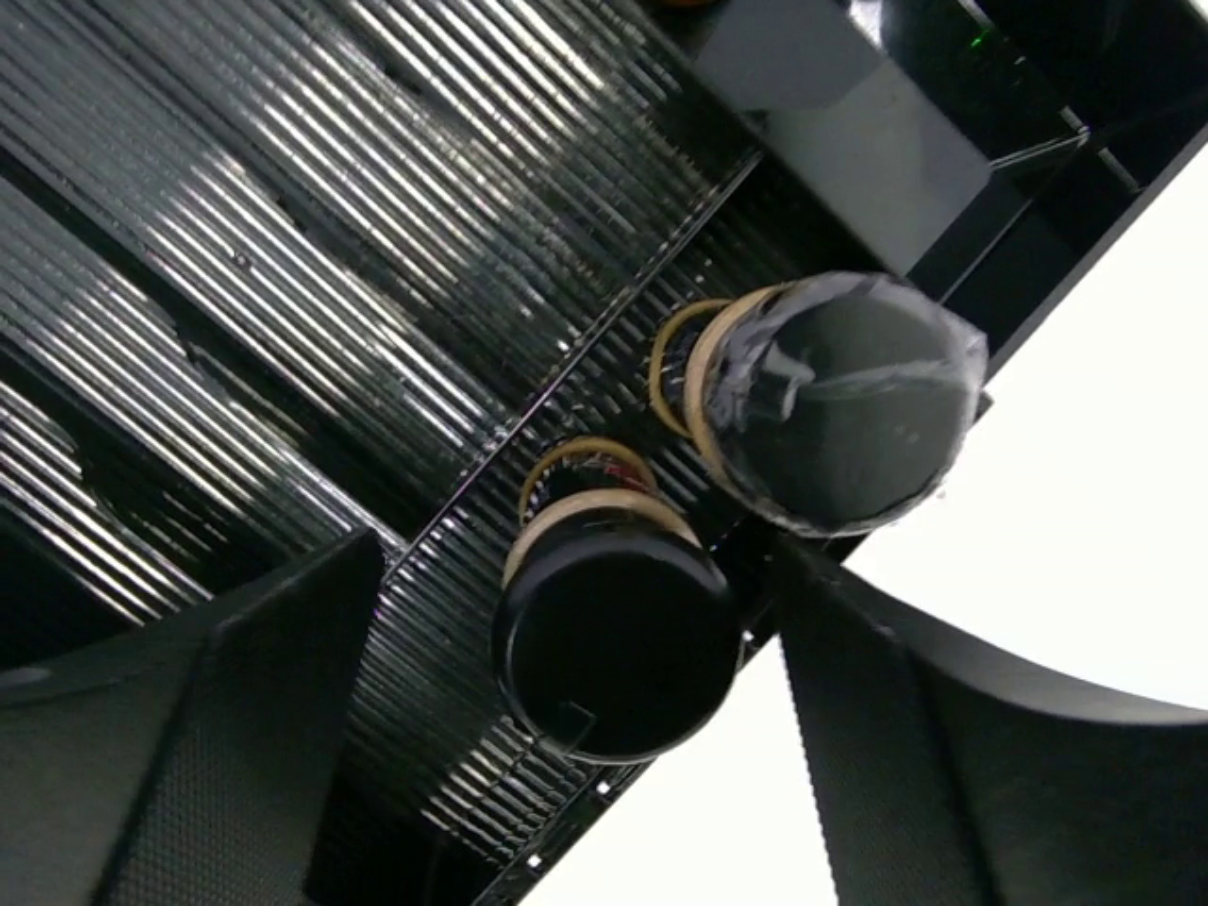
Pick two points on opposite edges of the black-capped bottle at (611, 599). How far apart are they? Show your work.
Actual size: about 3.7 cm
Edges: (498, 676), (697, 541)
Size in pixels = sqrt((697 - 498)^2 + (676 - 541)^2) = 240 px
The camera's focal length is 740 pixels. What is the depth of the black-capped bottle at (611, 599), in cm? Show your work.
Depth = focal length * actual size / size in pixels = 740 * 3.7 / 240 = 11.4 cm
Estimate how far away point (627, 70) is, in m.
0.195
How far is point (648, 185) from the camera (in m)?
0.200
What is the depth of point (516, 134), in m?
0.196
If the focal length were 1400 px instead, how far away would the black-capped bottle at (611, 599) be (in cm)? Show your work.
Depth = focal length * actual size / size in pixels = 1400 * 3.7 / 240 = 21.6 cm
